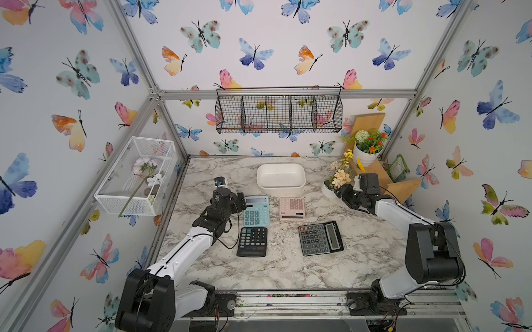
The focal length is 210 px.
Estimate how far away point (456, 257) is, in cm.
45.8
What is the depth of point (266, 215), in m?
0.970
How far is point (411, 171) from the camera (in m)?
1.034
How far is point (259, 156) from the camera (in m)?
1.266
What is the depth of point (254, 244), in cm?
87.7
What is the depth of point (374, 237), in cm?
92.0
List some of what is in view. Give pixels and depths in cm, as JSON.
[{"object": "black calculator dark keys", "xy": [252, 241], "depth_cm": 88.2}]
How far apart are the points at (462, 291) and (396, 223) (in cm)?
47.3
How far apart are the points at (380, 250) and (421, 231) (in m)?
0.473
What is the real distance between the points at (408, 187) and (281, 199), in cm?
54.8
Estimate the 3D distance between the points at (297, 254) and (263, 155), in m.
0.617
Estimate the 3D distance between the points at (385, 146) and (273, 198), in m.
0.725
